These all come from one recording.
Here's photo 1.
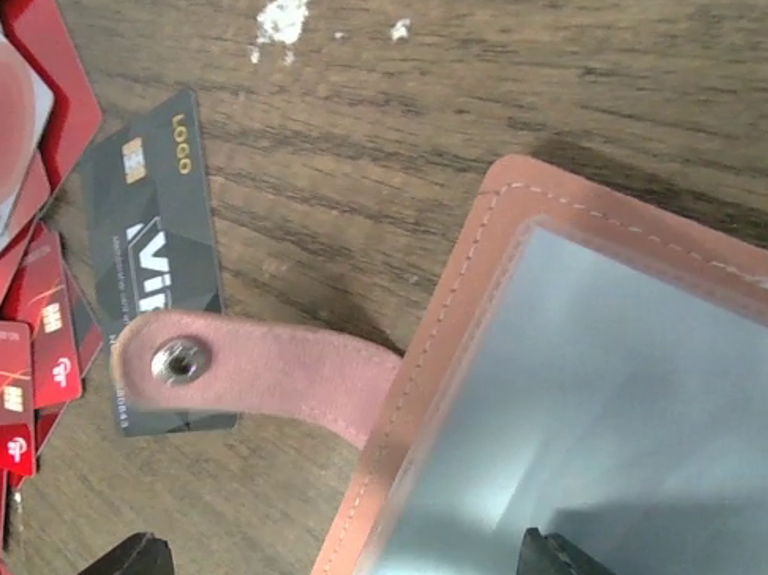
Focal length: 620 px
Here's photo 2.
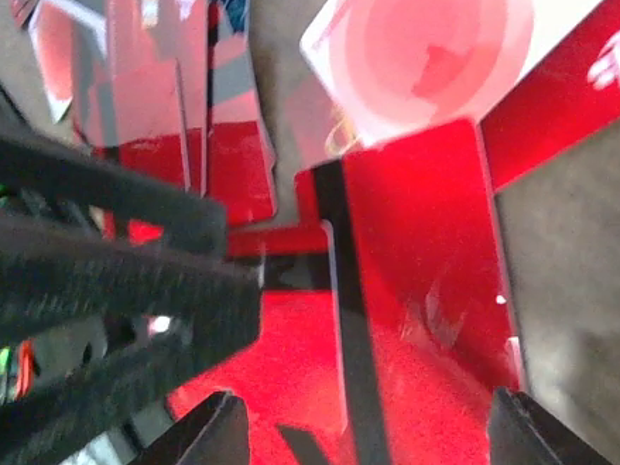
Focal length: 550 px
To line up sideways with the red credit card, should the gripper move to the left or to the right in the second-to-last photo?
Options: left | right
left
